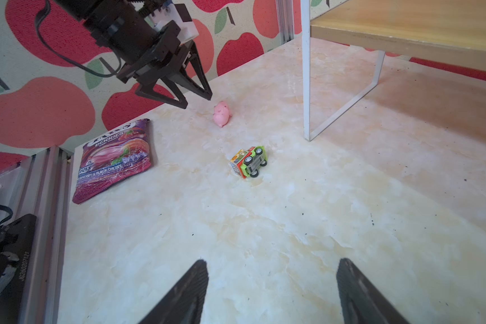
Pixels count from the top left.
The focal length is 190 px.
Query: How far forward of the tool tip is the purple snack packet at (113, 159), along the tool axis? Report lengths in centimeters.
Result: 23.6 centimeters.
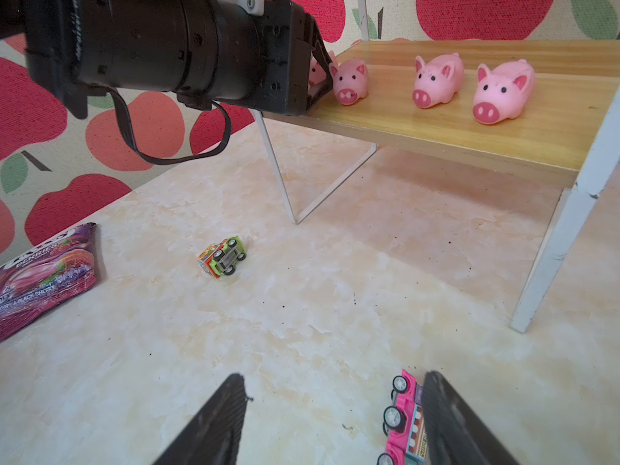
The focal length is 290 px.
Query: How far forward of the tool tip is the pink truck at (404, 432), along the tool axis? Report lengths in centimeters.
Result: 5.6 centimeters.
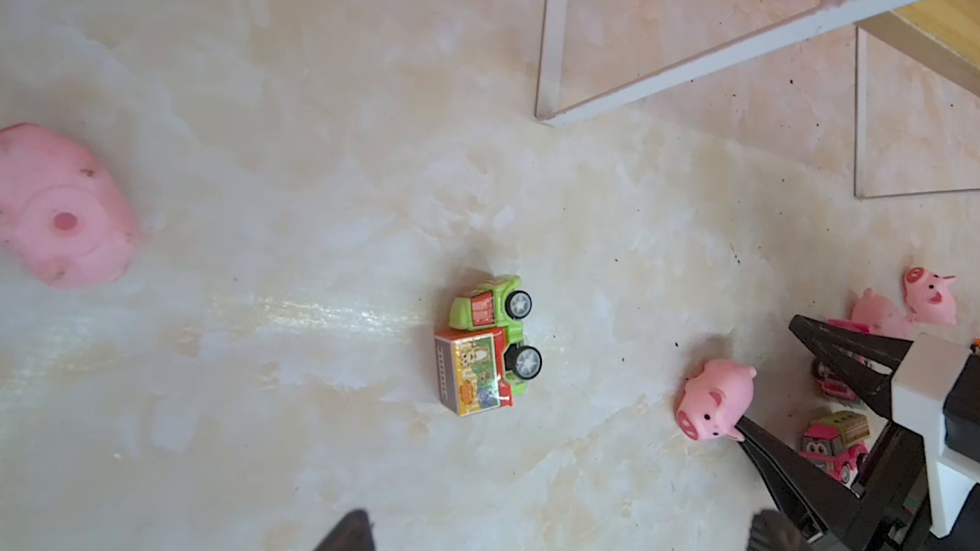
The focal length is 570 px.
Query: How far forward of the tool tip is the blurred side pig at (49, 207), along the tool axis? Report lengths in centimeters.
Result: 8.1 centimeters.
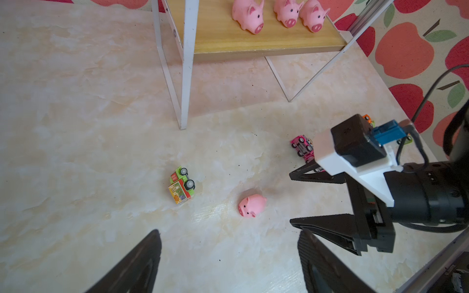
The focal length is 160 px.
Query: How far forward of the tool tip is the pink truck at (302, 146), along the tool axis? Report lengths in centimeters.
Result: 25.6 centimeters.
